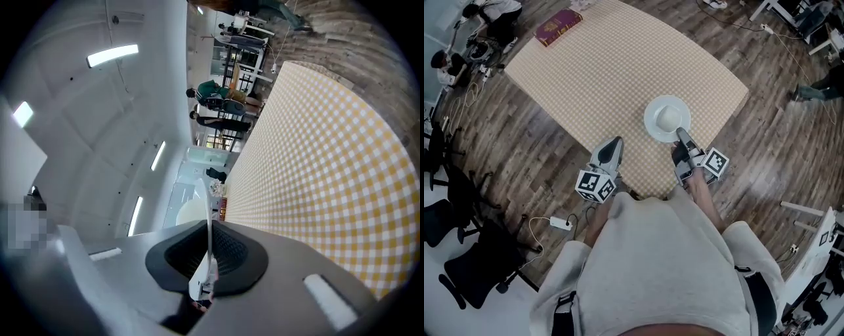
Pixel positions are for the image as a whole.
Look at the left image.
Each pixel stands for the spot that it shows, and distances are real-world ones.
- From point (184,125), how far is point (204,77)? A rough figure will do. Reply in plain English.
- Around 7 feet, point to point.
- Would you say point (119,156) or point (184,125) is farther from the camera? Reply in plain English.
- I'd go with point (184,125).
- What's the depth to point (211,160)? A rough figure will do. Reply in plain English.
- The camera is 15 feet from point (211,160).
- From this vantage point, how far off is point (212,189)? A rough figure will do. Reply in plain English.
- The depth is 3 feet.
